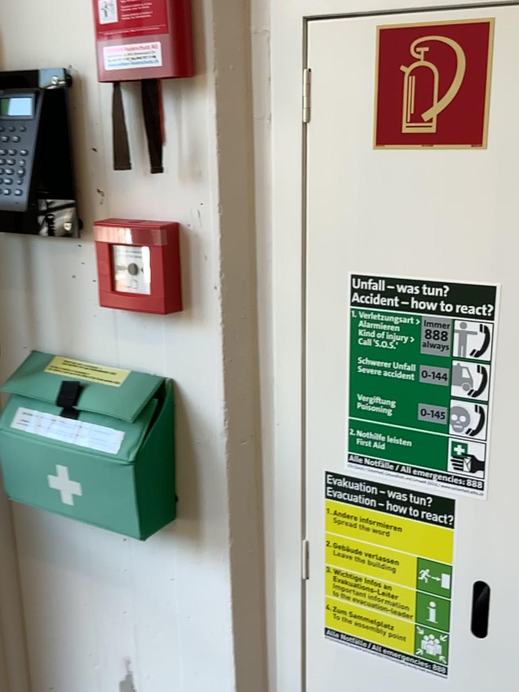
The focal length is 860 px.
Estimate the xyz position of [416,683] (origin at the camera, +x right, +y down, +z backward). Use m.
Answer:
(0.24, 0.51, -1.29)

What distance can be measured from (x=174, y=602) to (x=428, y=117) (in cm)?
90

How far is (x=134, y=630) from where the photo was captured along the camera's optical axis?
60.9 inches

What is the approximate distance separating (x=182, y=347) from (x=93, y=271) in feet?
0.67

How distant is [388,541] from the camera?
1.26 meters

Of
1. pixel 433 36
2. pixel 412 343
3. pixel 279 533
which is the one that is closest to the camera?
pixel 433 36

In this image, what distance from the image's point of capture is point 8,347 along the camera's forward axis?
1546 millimetres

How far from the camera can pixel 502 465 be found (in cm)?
113

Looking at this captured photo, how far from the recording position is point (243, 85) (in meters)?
1.19

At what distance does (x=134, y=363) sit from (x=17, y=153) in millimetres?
370

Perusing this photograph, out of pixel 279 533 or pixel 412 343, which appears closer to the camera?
pixel 412 343

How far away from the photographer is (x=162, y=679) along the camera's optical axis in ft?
5.06

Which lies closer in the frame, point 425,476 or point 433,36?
point 433,36

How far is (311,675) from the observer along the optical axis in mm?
1396

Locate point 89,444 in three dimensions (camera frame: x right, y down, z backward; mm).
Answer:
(-266, 155, -1349)

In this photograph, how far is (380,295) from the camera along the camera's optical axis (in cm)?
117

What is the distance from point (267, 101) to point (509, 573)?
0.72 metres

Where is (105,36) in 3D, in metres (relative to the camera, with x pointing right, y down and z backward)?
(-0.22, -0.44, -1.22)

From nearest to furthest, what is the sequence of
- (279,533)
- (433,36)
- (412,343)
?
(433,36)
(412,343)
(279,533)

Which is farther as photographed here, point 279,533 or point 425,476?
point 279,533

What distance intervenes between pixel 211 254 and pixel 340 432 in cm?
32

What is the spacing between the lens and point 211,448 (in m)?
1.35

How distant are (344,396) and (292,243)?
0.76 feet
